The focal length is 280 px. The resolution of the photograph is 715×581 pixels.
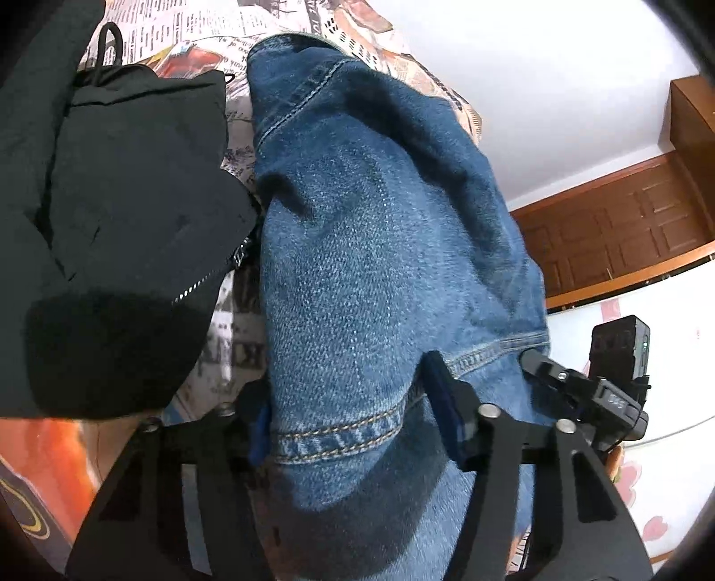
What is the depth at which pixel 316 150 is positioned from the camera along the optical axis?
112 mm

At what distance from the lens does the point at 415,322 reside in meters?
0.106

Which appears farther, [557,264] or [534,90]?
[557,264]

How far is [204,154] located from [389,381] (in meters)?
0.146

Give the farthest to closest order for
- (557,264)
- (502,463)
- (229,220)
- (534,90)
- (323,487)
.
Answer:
1. (557,264)
2. (534,90)
3. (229,220)
4. (323,487)
5. (502,463)

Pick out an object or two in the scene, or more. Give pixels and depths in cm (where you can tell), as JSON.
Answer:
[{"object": "wooden door", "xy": [626, 233]}, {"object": "folded blue denim garment", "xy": [380, 250], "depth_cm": 10.0}, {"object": "black jacket", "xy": [112, 215]}]

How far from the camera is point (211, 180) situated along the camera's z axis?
11.8 cm

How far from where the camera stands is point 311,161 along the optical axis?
108mm

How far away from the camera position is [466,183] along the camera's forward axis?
0.415 ft

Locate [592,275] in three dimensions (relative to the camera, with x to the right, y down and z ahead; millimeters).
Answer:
(1566, -83, 1341)

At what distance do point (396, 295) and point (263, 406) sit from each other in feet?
0.195

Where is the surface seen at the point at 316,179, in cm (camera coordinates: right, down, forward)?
(-1.7, -4.4, 10.4)

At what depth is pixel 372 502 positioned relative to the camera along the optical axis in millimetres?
81

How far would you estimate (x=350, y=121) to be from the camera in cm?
12.4

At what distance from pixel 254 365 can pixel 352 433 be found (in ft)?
0.199

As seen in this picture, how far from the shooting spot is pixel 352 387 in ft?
0.274

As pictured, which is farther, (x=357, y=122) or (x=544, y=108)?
(x=544, y=108)

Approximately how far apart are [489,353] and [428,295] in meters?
0.061
